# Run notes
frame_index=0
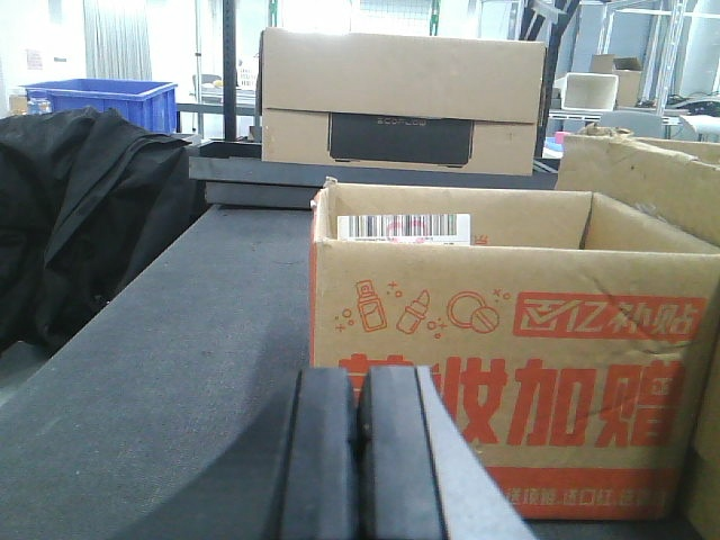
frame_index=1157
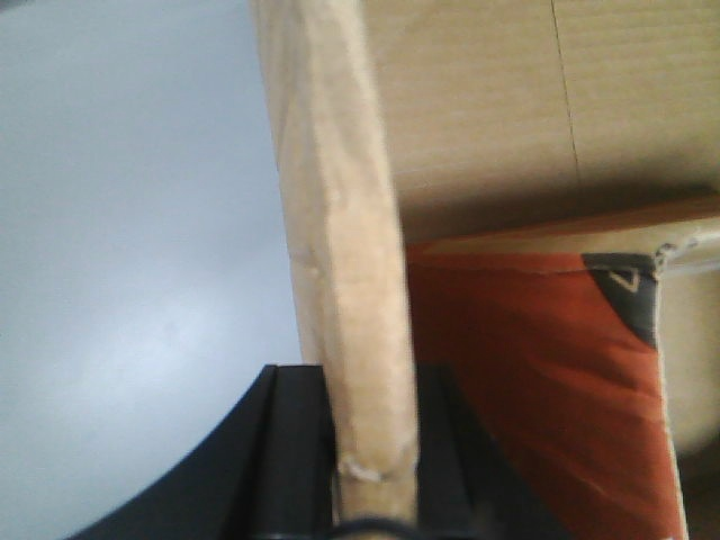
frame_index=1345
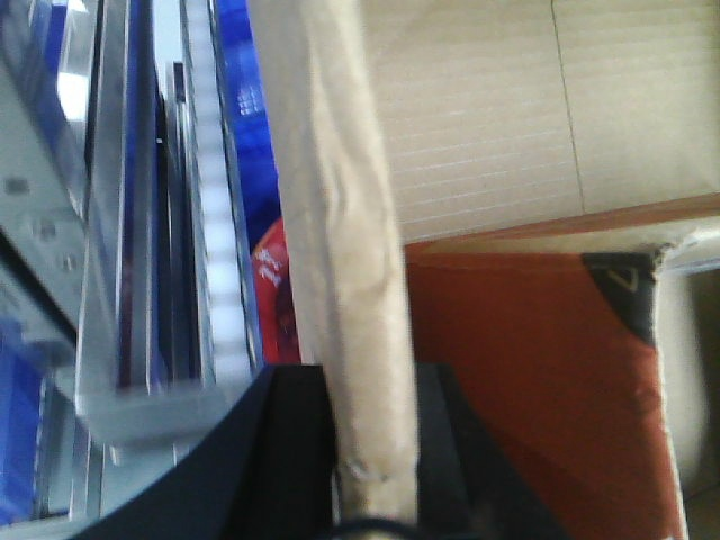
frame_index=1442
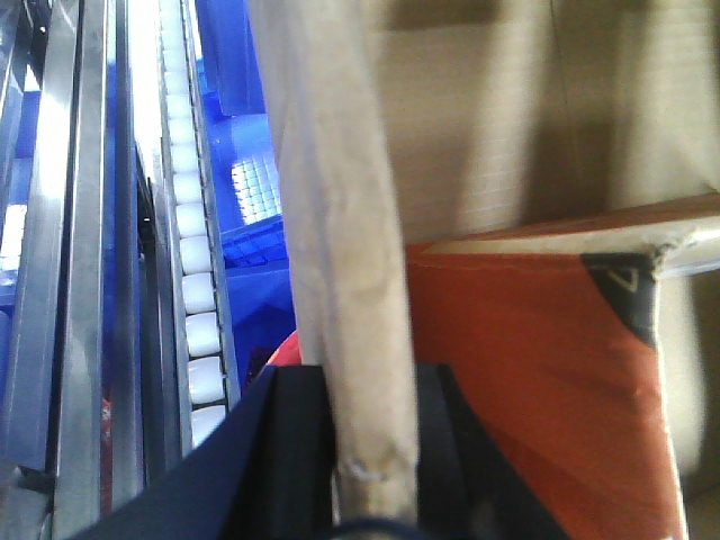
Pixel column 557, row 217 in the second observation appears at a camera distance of 0.270 meters.
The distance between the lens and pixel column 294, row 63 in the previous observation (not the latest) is 0.087 meters.
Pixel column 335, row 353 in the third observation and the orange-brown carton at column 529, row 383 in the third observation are 0.095 meters apart.
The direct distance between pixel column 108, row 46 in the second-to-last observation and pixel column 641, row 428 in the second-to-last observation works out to 0.495 meters.
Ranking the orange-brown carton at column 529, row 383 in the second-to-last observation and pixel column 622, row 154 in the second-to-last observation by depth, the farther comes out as pixel column 622, row 154 in the second-to-last observation.
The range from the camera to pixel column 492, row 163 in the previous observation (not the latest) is 0.286 meters.
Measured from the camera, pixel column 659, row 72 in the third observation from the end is 0.283 meters away.
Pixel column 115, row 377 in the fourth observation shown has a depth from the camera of 0.392 meters.
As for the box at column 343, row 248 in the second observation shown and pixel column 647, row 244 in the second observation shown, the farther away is pixel column 647, row 244 in the second observation shown.
